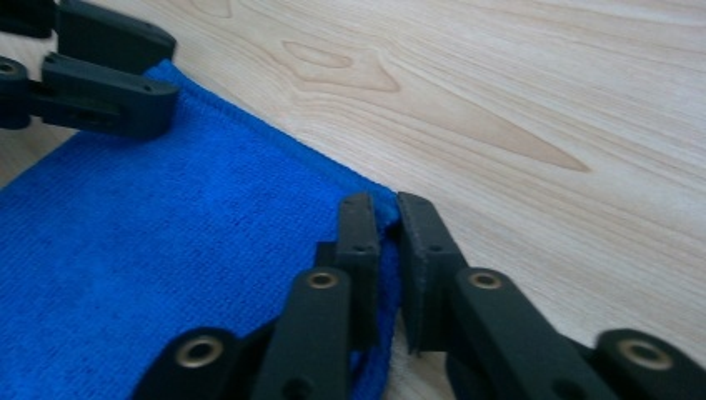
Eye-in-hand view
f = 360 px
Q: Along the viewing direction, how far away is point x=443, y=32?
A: 15.4 centimeters.
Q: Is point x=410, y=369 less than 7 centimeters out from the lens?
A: No.
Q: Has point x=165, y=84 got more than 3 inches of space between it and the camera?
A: Yes.
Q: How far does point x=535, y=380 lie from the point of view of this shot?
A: 4.6 centimeters.
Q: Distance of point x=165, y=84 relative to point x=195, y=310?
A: 9.1 centimeters.
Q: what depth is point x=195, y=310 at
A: 9.1 centimeters.
